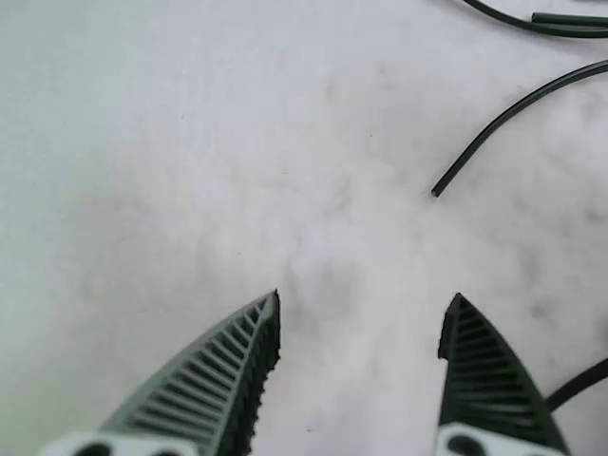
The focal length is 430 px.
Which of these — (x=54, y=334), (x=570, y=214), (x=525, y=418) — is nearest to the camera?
(x=525, y=418)

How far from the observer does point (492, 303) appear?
14.8cm

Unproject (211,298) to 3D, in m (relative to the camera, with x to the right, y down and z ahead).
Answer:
(-0.031, 0.029, 0.163)

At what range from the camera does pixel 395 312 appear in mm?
152

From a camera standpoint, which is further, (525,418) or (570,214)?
(570,214)

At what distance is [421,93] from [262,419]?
0.432 feet

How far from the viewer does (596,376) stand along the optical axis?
13.8cm

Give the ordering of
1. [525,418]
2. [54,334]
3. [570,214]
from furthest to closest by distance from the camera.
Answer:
[54,334], [570,214], [525,418]

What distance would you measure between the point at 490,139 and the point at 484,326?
7.6cm

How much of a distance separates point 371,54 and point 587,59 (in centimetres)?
7.6

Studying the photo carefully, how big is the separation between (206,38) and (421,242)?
12.0cm

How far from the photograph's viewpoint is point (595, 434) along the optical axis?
0.451 ft

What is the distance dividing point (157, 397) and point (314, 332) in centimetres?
7.8

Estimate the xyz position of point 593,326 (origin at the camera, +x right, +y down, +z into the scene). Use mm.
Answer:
(98, 34, 142)

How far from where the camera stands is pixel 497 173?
0.154 m

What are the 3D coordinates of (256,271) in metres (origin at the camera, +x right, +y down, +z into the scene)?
(-0.014, 0.018, 0.162)

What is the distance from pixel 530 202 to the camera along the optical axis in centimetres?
15.1

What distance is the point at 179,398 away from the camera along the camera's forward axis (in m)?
0.086

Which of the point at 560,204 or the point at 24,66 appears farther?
the point at 24,66

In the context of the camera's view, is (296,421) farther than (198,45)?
No

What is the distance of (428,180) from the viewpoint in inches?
6.19

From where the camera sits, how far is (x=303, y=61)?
17.2cm

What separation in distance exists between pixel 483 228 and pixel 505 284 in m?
0.020
